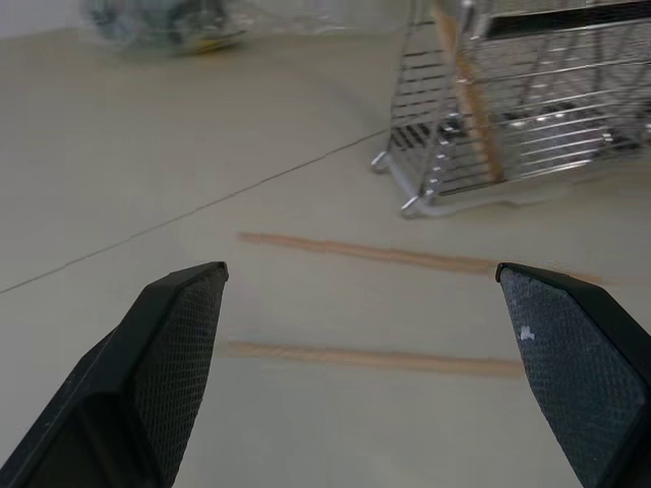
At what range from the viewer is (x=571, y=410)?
2.88 inches

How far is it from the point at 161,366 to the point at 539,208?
0.304 metres

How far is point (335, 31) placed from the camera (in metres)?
0.495

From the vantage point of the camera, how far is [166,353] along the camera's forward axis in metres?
0.068

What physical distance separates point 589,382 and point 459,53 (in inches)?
8.45

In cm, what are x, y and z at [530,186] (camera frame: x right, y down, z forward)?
(16.2, -4.7, 31.5)

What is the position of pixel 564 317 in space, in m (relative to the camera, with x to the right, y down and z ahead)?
(0.044, 0.013, 0.074)

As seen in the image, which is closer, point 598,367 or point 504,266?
point 598,367

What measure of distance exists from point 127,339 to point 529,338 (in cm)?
8.0

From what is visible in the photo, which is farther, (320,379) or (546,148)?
(546,148)

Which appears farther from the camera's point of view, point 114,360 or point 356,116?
point 356,116

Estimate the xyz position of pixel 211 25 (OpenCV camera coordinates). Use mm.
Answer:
(-130, -255, 462)

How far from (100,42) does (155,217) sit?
265 millimetres

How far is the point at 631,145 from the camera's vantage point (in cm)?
33.3

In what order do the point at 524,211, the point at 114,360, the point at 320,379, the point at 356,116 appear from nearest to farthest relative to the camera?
1. the point at 114,360
2. the point at 320,379
3. the point at 524,211
4. the point at 356,116

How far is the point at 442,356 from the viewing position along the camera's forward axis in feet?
0.723

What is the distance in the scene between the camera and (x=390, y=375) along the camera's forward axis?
0.701ft

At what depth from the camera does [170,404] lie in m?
0.068

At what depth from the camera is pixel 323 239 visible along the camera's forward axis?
27.9 centimetres

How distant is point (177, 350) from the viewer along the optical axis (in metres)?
0.072

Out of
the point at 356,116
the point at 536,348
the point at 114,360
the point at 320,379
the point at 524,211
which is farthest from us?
the point at 356,116

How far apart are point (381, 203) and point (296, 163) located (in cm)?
8.4

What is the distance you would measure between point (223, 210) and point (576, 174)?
281 mm
